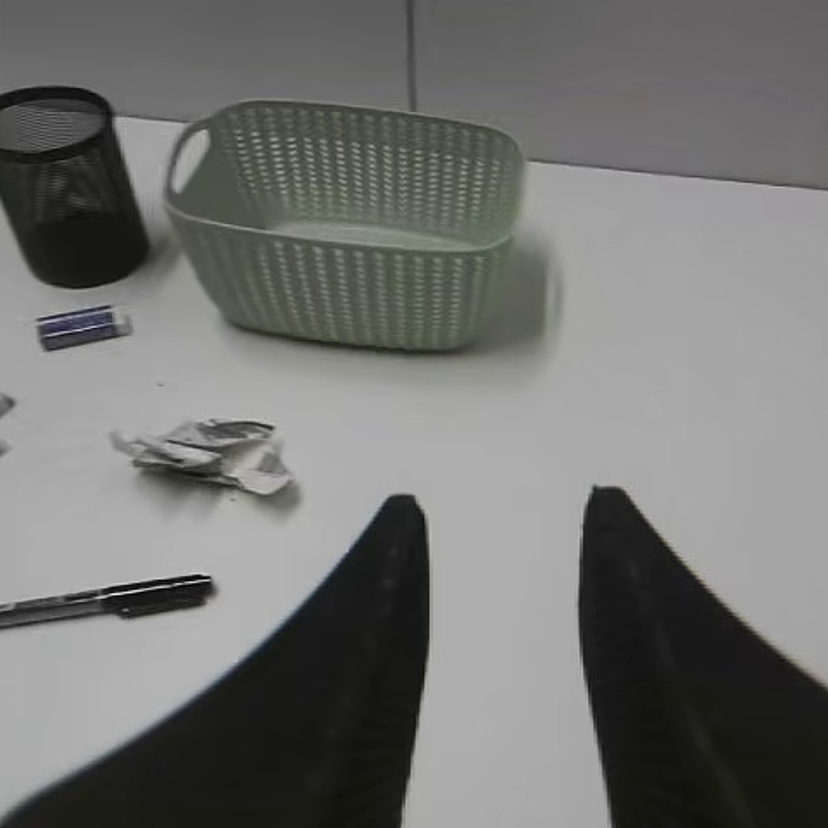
(1) on the wrist cam picture how far up or down is the grey pen at 171,594 from where the fingers aim
Solution: Around 18.1 cm down, I think.
(2) Relative to the gripper, how far over to the left or right is the grey pen at 171,594?
Solution: Best guess: 15.4 cm left.
(3) how far ahead of the gripper tips is the grey pen at 171,594 along its axis
Solution: 22.5 cm.
